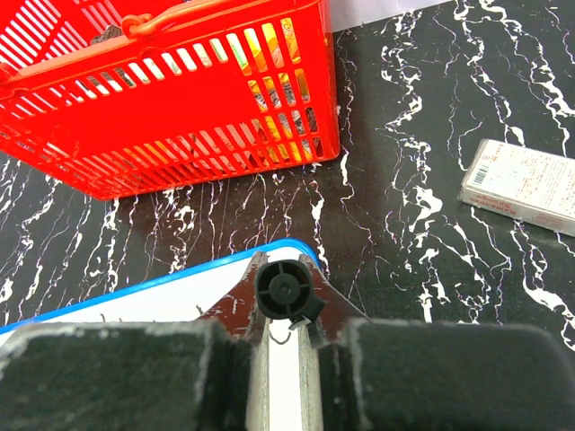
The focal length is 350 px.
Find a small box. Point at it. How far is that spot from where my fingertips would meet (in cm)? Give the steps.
Where the fingertips would meet: pixel (286, 265), depth ≈ 14.9 cm
Small box: pixel (522, 183), depth ≈ 33.5 cm
Ahead = object depth - fingertip depth = 33.5 - 14.9 = 18.6 cm
Right of the fingertips ≈ 22.4 cm
Down from the fingertips ≈ -5.4 cm
Total distance = √(ahead² + right² + down²) = √(18.6² + 22.4² + (-5.4)²) = 29.6 cm
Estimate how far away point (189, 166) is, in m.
0.449
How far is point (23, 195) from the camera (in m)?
0.627
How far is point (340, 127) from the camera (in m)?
0.478
